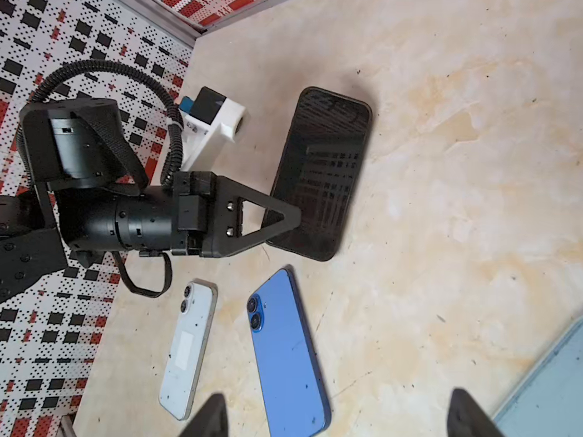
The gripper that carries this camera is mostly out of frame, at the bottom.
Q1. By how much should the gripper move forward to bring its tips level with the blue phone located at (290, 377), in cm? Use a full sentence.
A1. Projected onto the approach axis, the distance from the fingertips to the blue phone located at (290, 377) comes to 17.9 cm.

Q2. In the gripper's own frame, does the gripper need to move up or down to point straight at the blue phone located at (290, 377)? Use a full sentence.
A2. For pointing at the blue phone located at (290, 377), the required vertical shift in the gripper's frame is down.

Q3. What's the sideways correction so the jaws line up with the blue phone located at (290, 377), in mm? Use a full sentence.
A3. The sideways correction needed to align the end effector with the blue phone located at (290, 377) is 36 mm left.

